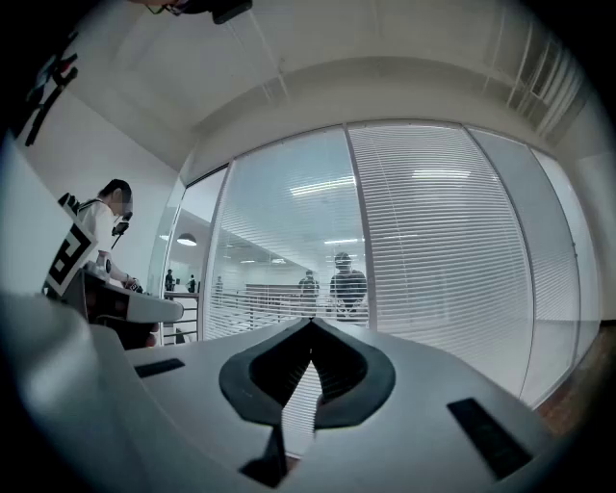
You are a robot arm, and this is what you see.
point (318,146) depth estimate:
93.3 cm
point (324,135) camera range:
95.6 cm
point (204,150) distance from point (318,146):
135.8 cm
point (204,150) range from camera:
127.7 cm
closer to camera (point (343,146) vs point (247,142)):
Point (343,146)
